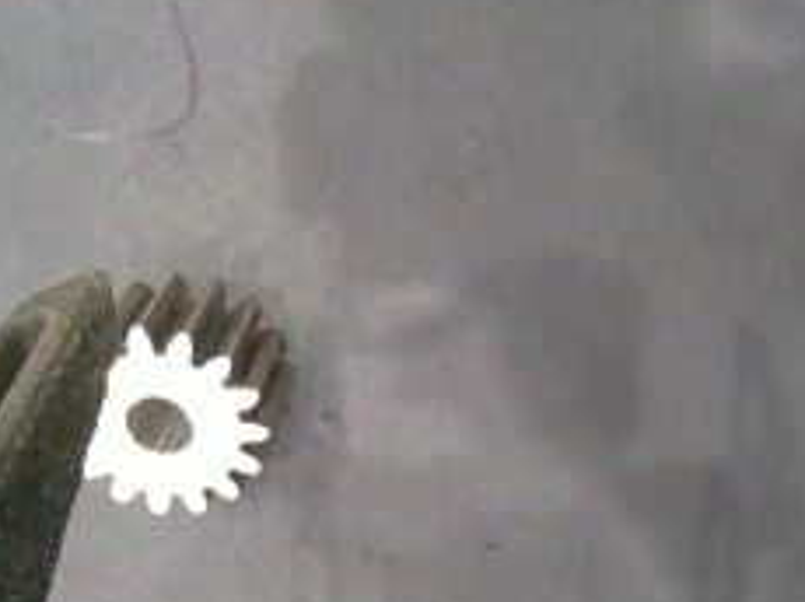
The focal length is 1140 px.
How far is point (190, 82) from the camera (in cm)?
25.1
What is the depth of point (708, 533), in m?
0.30
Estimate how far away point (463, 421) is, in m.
0.29
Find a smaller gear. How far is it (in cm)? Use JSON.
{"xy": [201, 372], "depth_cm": 25.2}
